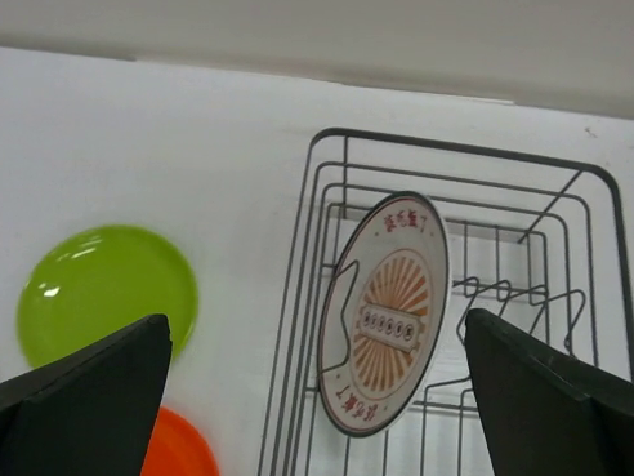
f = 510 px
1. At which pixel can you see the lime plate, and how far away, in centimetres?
column 107, row 290, 45 cm
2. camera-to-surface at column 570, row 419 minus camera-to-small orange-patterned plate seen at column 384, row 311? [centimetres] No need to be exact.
Approximately -29 cm.
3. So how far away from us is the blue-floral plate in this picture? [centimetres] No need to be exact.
No blue-floral plate in view, so I can't say.
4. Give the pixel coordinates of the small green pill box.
This photo doesn't show any small green pill box.
